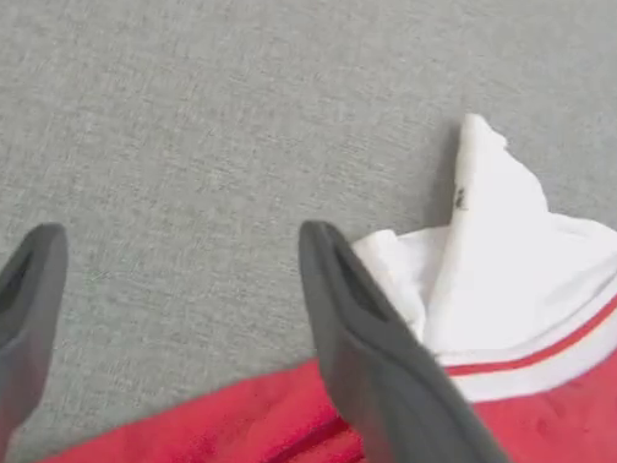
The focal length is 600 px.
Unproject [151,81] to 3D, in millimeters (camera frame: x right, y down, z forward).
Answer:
(-59, -58, 221)

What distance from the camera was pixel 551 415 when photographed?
0.746 ft

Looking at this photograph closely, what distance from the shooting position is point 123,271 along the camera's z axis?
0.638 feet

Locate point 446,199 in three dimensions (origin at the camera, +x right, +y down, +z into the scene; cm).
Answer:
(5.8, -1.5, 27.8)

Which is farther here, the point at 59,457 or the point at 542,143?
the point at 542,143

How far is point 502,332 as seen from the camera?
236 mm

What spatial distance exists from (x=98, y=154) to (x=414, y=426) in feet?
0.53

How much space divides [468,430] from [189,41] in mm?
202

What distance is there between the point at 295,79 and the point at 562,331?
0.14m

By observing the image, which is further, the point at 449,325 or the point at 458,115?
the point at 458,115

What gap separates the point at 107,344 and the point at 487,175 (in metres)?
0.17

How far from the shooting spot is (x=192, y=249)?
210 millimetres

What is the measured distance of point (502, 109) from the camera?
319 mm

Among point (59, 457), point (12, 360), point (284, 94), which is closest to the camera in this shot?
point (12, 360)

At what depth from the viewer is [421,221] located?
10.53 inches

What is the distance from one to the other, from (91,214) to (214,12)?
109mm

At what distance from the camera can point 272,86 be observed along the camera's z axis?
250 millimetres

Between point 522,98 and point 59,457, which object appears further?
point 522,98

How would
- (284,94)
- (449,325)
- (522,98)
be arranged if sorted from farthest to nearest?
(522,98)
(284,94)
(449,325)

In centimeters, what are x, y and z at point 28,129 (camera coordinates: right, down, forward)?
(-9.5, -3.6, 19.1)

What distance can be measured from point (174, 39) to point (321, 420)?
0.15m

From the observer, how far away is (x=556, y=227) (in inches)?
11.39

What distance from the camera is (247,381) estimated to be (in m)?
0.20
